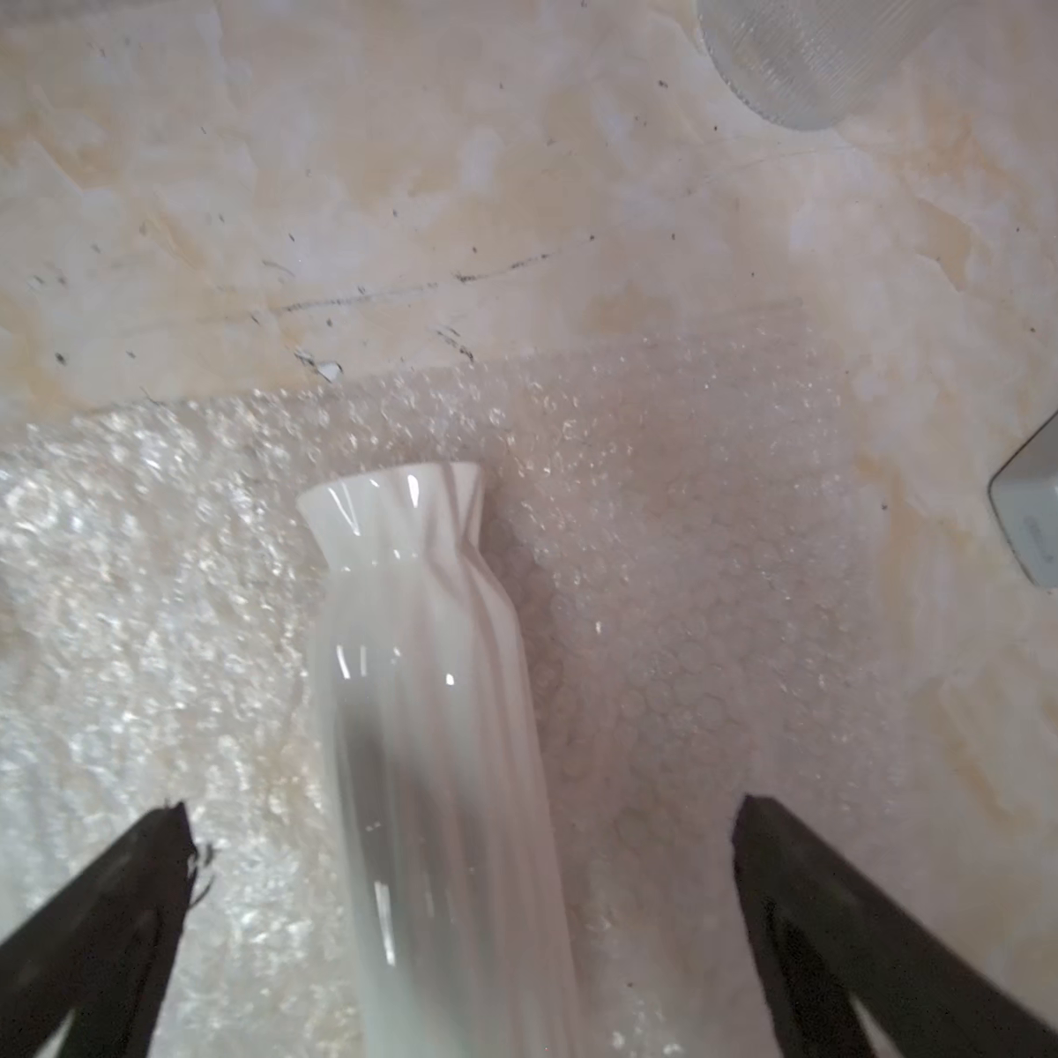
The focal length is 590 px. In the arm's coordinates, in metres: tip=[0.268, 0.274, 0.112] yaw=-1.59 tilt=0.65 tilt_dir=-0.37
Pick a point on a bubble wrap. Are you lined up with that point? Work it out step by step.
Bubble wrap: pixel (675, 553)
Spot straight below the gripper: (381, 734)
Error right in the image ≈ 0.108 m
Error up in the image ≈ 0.056 m
Image right, in the arm's axes = (cos(yaw), sin(yaw)) = (cos(-1.59), sin(-1.59)) = (-0.019, -1.000)
Image up, in the arm's axes = (-sin(yaw), cos(yaw)) = (1.000, -0.019)
Move = error right × image right + error up × image up = 0.108 × (-0.019, -1.000) + 0.056 × (1.000, -0.019) = (0.054, -0.109) m
New position = tip + move = (0.268, 0.274) + (0.054, -0.109) = (0.322, 0.165) m
Length of the move = √(0.054² + (-0.109)²) = 0.122 m
Lined up (within 0.02 m)? 0.122 ≥ 0.02, so no
